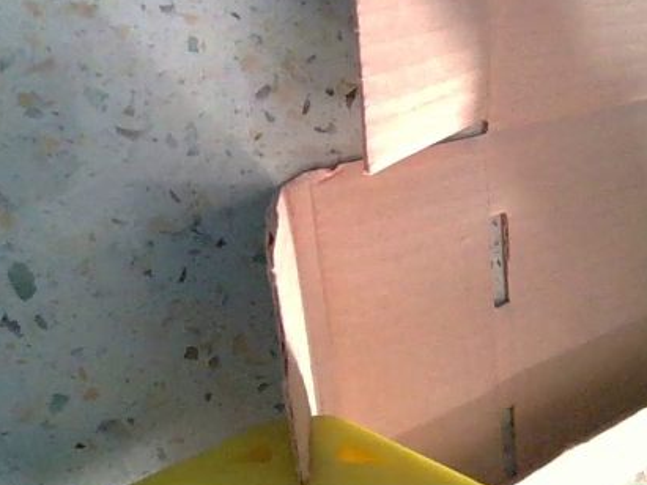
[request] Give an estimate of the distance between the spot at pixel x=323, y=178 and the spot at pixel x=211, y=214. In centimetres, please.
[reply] 2.1 centimetres
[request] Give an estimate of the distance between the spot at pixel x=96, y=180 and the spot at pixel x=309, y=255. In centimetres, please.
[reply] 3.8 centimetres
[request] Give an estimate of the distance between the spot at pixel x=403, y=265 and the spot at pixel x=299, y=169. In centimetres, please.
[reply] 2.9 centimetres
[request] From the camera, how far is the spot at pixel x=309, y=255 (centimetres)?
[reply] 10.8 centimetres
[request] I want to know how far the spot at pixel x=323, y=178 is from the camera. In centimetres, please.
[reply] 10.7 centimetres
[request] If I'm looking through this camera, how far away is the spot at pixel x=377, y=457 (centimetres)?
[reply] 7.8 centimetres
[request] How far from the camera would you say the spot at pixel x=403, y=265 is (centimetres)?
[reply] 11.8 centimetres
